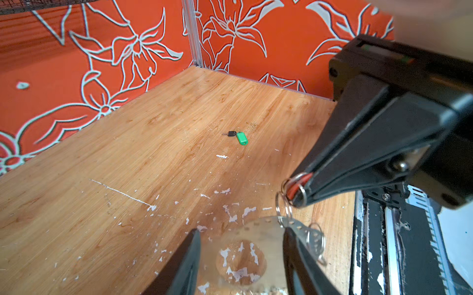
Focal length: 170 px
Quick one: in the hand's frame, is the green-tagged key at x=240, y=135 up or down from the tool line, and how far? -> 0.103 m down
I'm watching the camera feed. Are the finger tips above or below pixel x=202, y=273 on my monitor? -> above
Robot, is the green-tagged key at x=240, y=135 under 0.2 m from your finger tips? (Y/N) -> N
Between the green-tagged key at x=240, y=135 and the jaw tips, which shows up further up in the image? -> the green-tagged key at x=240, y=135
